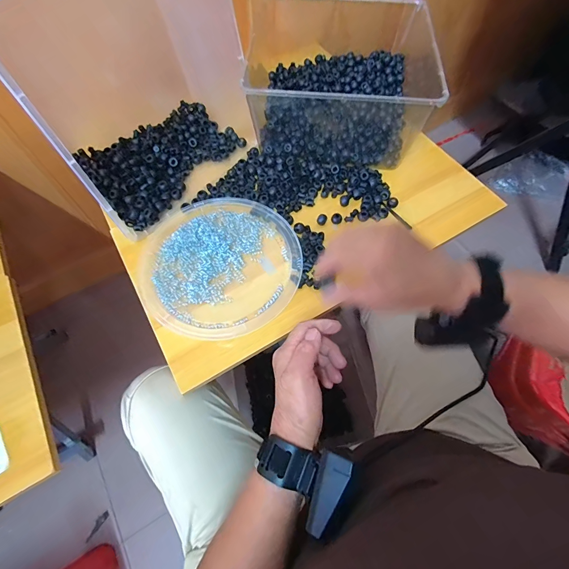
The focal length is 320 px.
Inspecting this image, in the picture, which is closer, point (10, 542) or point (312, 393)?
point (312, 393)

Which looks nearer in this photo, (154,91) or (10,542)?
(154,91)

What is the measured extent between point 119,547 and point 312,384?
0.746m

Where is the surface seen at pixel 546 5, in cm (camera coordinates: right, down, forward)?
(85.2, -90.8, 103.4)

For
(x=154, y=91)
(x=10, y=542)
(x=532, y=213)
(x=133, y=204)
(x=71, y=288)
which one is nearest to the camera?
(x=133, y=204)

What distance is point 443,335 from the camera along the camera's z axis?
323 millimetres

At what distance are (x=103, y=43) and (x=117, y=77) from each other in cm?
4.5

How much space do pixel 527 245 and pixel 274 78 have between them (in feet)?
3.254

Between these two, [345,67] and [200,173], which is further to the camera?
[345,67]

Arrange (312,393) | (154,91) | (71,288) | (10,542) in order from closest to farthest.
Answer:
(312,393) → (154,91) → (10,542) → (71,288)

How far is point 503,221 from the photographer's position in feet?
3.634

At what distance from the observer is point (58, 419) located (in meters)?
0.771

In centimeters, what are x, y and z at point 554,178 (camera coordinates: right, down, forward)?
(104.3, -40.9, 122.8)

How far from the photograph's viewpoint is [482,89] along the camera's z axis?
4.366 ft

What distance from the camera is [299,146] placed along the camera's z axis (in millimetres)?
576

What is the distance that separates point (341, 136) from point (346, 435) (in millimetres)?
678

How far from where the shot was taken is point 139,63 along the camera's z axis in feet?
1.746

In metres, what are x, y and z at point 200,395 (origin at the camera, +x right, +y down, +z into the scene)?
(-0.111, 0.147, 0.421)

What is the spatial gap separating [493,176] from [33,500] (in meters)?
1.791

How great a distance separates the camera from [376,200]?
0.533m

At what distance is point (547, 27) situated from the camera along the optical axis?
3.596 ft

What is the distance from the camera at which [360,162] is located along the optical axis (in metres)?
0.561

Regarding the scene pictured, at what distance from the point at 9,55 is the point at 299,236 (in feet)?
1.498
